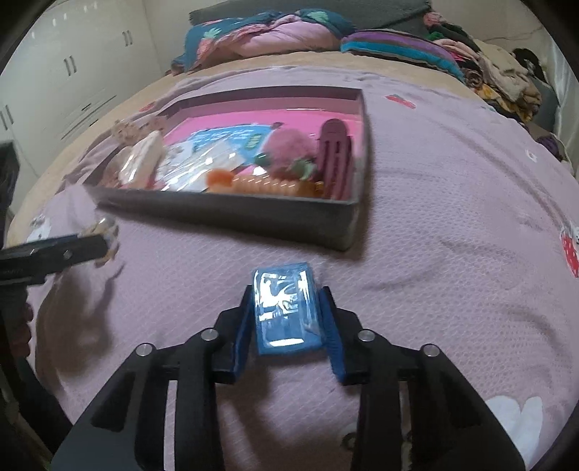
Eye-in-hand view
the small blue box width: 1.2 inches.
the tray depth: 5.4 inches.
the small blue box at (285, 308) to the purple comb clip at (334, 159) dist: 4.8 inches.
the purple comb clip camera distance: 6.5 inches.
